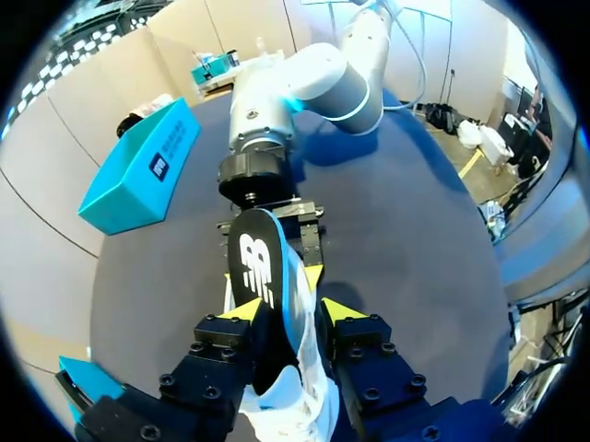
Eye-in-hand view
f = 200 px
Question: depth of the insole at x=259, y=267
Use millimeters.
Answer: 135 mm

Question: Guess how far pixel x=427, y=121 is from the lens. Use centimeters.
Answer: 153.3 cm

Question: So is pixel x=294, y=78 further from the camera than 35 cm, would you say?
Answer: no

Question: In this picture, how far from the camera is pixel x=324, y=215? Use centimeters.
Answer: 29.9 cm

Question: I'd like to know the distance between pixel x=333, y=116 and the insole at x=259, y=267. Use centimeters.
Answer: 24.6 cm

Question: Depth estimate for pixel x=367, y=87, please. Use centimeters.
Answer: 22.1 cm

